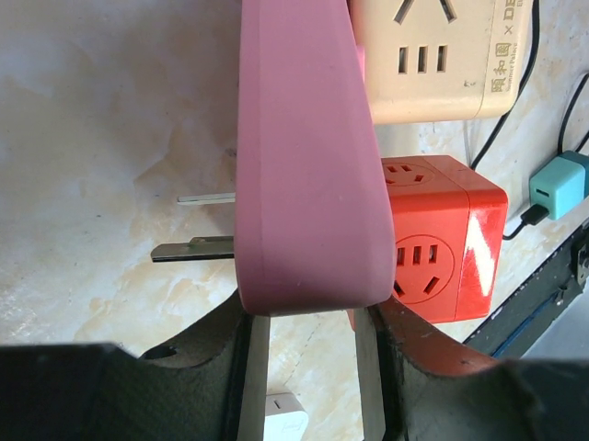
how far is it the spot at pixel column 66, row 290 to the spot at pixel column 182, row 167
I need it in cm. 7 centimeters or so.
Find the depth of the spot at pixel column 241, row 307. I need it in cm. Approximately 10 centimeters.
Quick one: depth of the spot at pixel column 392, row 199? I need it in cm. 14 centimeters or so.
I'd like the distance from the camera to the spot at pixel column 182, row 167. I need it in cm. Around 17 centimeters.
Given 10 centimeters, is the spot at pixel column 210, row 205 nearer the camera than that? No.
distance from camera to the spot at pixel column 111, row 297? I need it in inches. The camera is 7 inches from the spot at pixel column 111, row 297.
